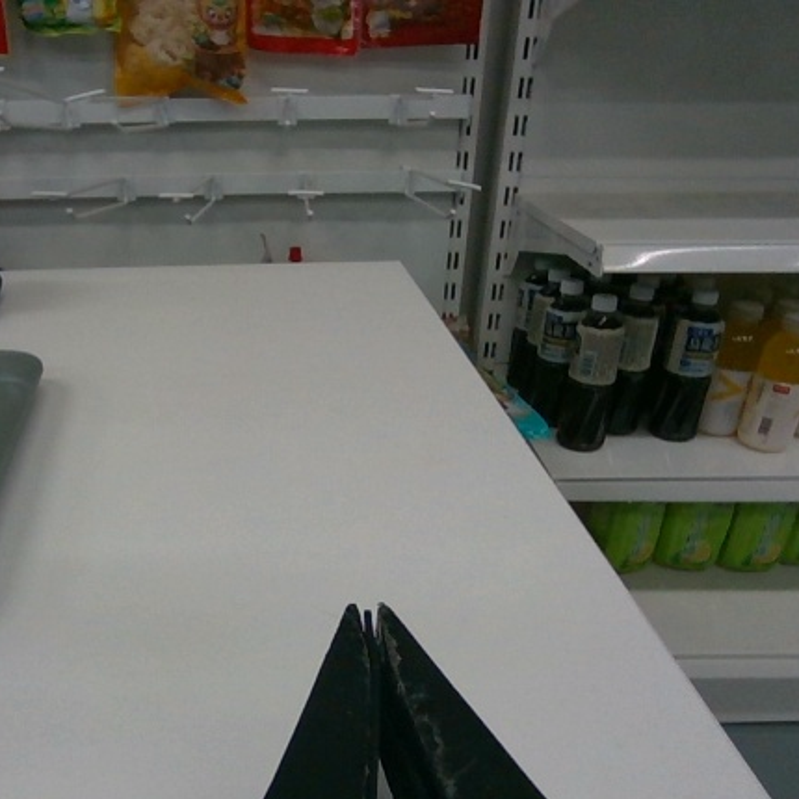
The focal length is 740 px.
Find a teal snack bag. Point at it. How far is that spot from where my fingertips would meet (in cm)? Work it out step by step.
Where the fingertips would meet: pixel (357, 628), depth: about 10.1 cm
Teal snack bag: pixel (760, 524), depth: about 115.6 cm
Ahead = object depth - fingertip depth = 115.6 - 10.1 = 105.5 cm
Right of the fingertips: about 73.5 cm
Down from the fingertips: about 7.8 cm
Distance = sqrt(ahead^2 + right^2 + down^2) = sqrt(105.5^2 + 73.5^2 + 7.8^2) = 128.8 cm
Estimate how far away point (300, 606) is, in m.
0.285
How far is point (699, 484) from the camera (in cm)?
96.2
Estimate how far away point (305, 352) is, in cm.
52.0
